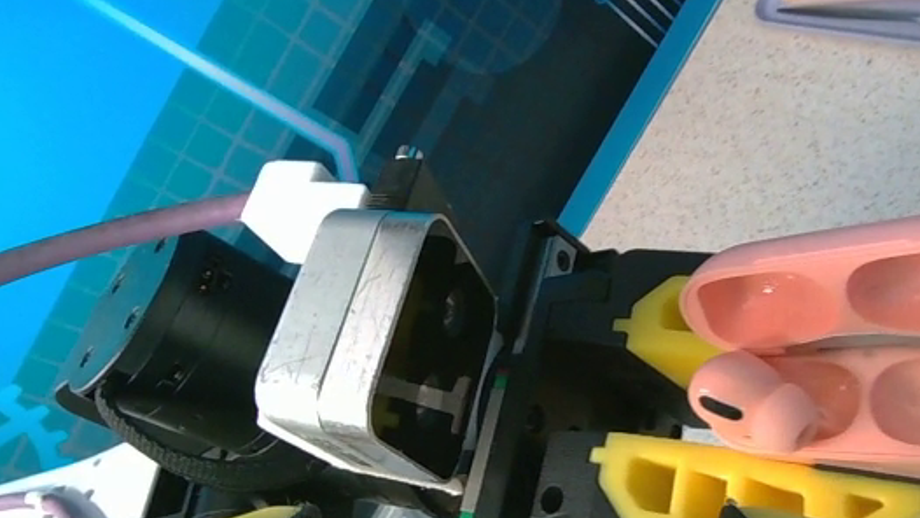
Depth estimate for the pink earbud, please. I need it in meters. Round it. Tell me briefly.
Close to 0.12 metres.

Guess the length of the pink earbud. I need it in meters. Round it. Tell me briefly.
Roughly 0.02 metres.

